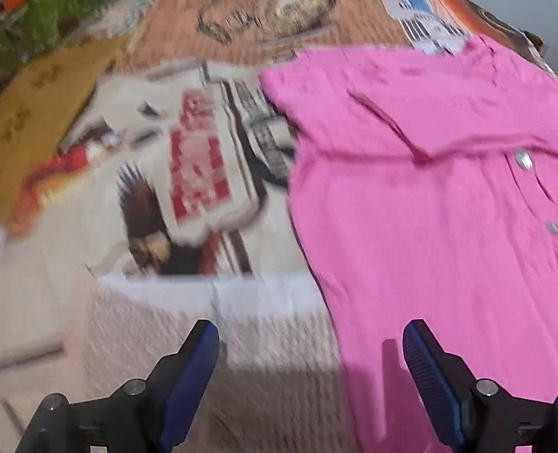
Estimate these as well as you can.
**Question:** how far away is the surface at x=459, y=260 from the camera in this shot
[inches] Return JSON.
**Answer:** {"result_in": 5.6}

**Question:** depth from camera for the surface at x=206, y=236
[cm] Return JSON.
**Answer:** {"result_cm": 17.5}

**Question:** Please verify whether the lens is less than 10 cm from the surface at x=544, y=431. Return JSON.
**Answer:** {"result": true}

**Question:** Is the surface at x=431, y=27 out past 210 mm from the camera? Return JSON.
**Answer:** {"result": true}

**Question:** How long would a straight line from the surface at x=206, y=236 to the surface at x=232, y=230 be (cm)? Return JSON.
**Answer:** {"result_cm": 1.6}

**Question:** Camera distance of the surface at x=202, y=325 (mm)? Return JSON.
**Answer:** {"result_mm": 109}

